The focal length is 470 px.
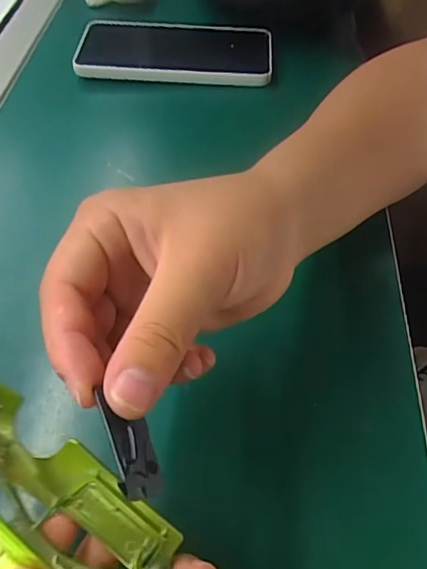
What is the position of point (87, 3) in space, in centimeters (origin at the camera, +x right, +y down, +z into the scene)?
(-12.9, -28.5, 48.7)

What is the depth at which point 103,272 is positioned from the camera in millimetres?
163

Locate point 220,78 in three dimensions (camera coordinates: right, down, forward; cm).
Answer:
(0.6, -17.3, 40.2)

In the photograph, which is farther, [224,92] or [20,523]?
[224,92]

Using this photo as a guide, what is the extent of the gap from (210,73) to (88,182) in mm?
173

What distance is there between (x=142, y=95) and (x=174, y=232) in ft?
0.944

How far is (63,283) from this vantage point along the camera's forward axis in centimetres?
15.3

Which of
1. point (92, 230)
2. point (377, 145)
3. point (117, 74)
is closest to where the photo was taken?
point (92, 230)

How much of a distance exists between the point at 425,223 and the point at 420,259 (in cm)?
4.7

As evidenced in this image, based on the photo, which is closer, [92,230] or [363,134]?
[92,230]

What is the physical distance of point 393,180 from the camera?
27.9 cm

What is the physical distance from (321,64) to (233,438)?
1.282ft

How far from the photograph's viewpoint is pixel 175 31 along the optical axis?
1.482ft

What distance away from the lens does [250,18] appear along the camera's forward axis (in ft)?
1.381

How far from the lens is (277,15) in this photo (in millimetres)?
415

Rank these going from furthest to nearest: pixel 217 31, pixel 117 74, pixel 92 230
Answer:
pixel 217 31, pixel 117 74, pixel 92 230

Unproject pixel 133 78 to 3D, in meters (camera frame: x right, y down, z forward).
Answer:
(-0.068, -0.174, 0.405)

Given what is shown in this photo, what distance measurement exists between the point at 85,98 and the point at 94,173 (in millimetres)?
86

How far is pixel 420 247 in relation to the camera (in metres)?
0.513

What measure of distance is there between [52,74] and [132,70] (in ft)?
0.227

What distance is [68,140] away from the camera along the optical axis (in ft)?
1.478

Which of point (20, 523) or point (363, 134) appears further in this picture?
point (363, 134)

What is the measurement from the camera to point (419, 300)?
21.29 inches
